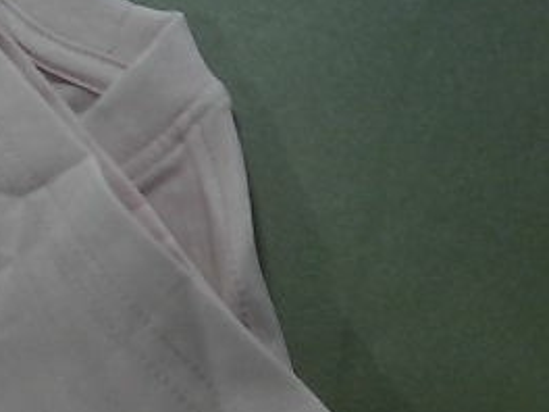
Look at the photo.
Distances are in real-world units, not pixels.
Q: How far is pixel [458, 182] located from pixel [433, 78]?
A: approx. 2.4 cm
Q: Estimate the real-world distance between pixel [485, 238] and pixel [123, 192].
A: approx. 7.7 cm
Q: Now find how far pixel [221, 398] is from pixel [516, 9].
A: approx. 10.5 cm
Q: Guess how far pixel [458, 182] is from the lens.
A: approx. 20.7 cm
